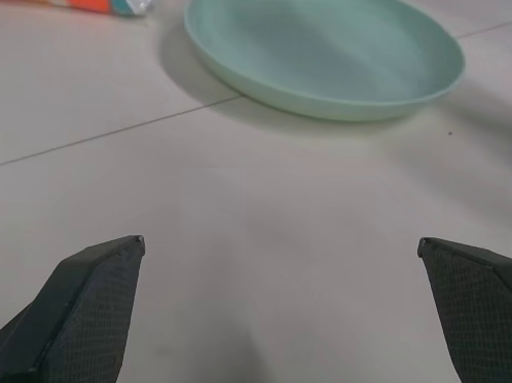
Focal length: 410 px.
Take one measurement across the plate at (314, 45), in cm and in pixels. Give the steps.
Real size: about 18.2 cm
Opposite edges: (183, 11), (455, 83)
Apparent size = sqrt((455 - 183)^2 + (83 - 11)^2) = 281 px
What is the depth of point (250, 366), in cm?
13.8
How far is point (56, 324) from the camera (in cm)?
6.2
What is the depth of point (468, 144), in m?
0.247
